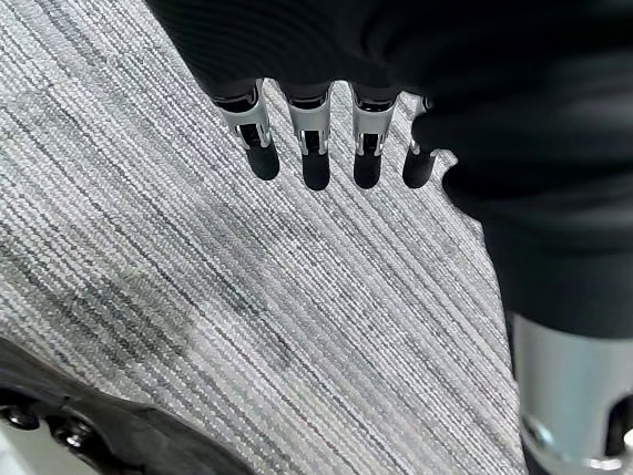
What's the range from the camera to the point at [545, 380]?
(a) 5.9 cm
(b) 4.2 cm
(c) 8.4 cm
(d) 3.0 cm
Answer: (a) 5.9 cm
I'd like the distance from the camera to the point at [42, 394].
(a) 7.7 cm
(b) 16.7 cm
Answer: (b) 16.7 cm
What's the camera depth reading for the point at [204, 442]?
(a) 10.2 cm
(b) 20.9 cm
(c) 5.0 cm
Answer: (b) 20.9 cm
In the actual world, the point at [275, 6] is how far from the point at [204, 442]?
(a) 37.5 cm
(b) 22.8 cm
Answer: (b) 22.8 cm
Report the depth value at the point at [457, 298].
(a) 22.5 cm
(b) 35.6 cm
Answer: (b) 35.6 cm
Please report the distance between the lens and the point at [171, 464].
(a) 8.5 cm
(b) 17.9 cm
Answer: (b) 17.9 cm
